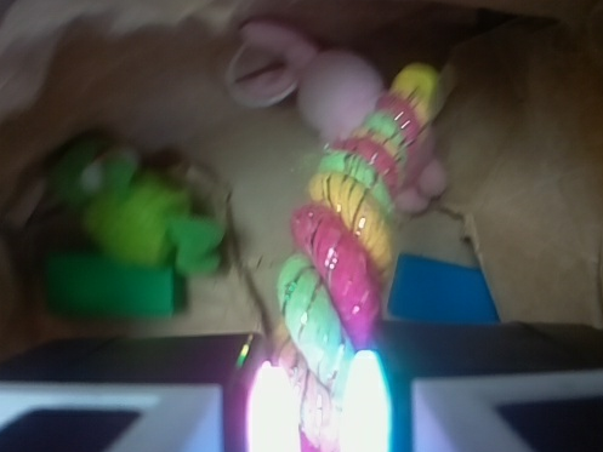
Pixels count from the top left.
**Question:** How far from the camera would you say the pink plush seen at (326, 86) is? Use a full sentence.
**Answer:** The distance from the camera to the pink plush seen at (326, 86) is 0.151 meters.

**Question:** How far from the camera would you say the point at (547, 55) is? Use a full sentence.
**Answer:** The distance from the camera to the point at (547, 55) is 0.159 meters.

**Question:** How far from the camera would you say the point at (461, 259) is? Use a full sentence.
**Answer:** The distance from the camera to the point at (461, 259) is 0.179 meters.

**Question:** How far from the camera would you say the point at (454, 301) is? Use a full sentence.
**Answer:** The distance from the camera to the point at (454, 301) is 0.174 meters.

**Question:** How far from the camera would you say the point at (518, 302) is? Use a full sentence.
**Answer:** The distance from the camera to the point at (518, 302) is 0.171 meters.

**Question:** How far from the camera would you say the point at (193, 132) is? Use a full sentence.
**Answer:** The distance from the camera to the point at (193, 132) is 0.174 meters.

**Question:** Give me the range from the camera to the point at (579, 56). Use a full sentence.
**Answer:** The distance from the camera to the point at (579, 56) comes out to 0.151 meters.

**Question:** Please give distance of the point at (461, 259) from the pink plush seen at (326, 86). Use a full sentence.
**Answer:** The 3D distance between the point at (461, 259) and the pink plush seen at (326, 86) comes to 0.096 meters.

